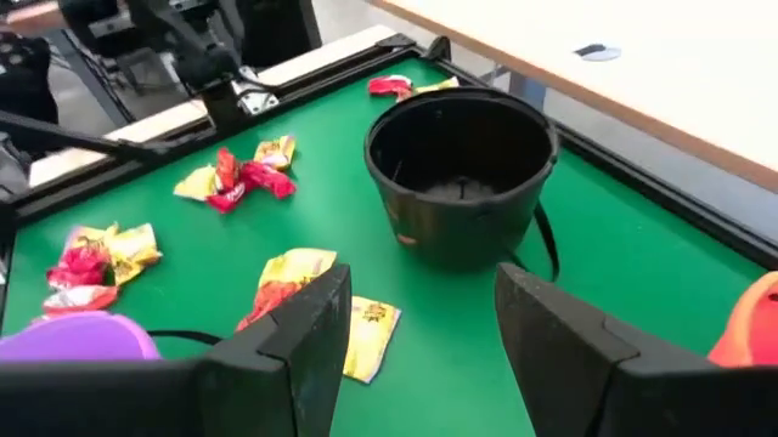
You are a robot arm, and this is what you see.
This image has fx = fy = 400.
**Question:** Tell me how wide the black bucket at <463, 145> is. Roughly is fine. Tell me briefly.
**Answer:** About 17 centimetres across.

**Question:** Pick the farther one: the black bucket at <463, 145> or the candy at <373, 315>. Answer in a sentence.
**Answer:** The more distant is the black bucket.

